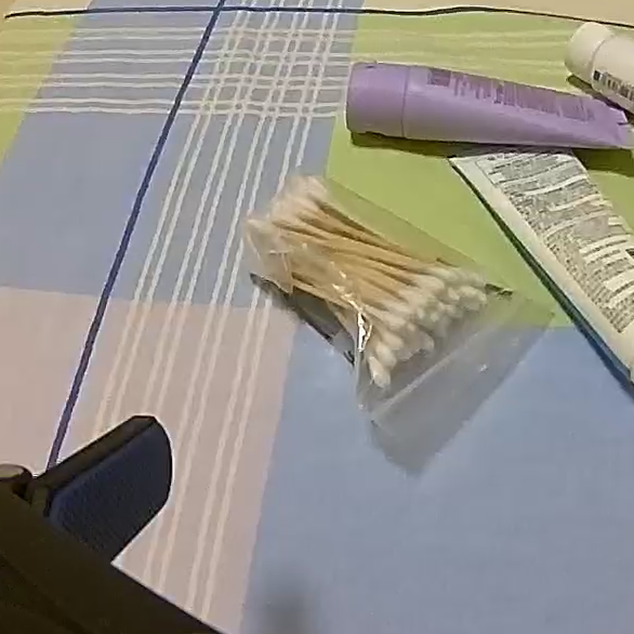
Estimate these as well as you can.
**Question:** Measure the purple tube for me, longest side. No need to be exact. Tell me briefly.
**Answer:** 113 mm end to end.

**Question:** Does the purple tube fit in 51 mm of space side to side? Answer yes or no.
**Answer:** Yes.

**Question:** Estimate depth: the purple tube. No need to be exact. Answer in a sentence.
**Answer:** That's 301 mm.

